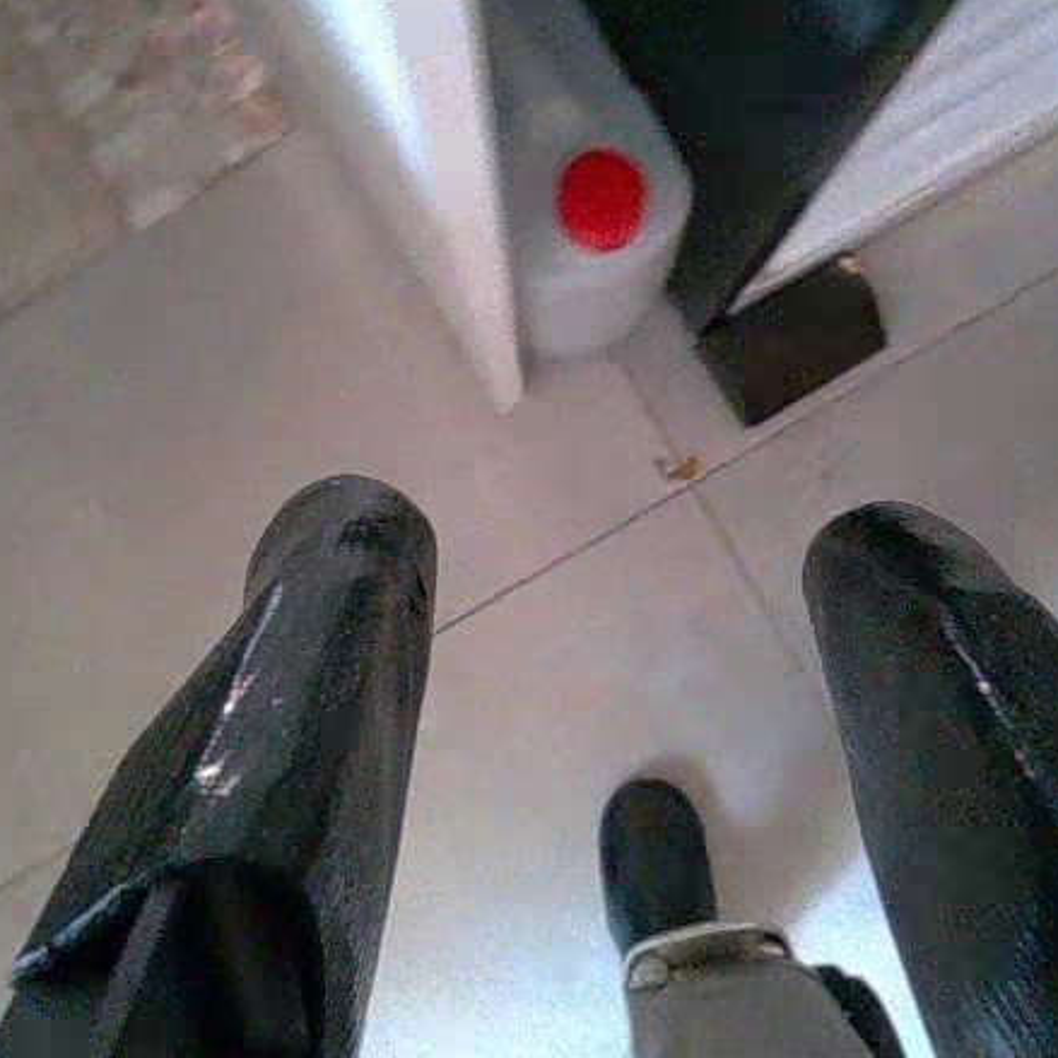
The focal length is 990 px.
The width across the red cap at x=603, y=196 works out to 0.039 m.
The red cap at x=603, y=196 is at a depth of 0.443 m.
